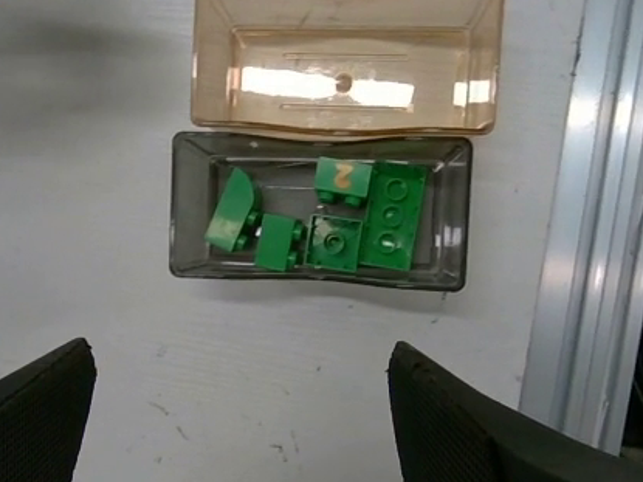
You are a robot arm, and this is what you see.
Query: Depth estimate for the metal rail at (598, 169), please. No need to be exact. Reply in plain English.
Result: It's about 398 millimetres away.
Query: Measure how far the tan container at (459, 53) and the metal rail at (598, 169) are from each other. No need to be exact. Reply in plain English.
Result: Somewhere around 114 millimetres.
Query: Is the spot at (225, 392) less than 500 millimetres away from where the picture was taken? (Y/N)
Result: Y
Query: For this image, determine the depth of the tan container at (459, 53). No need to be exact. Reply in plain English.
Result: The tan container at (459, 53) sits about 388 millimetres away.
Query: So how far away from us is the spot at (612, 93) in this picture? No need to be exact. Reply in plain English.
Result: It's about 400 millimetres away.
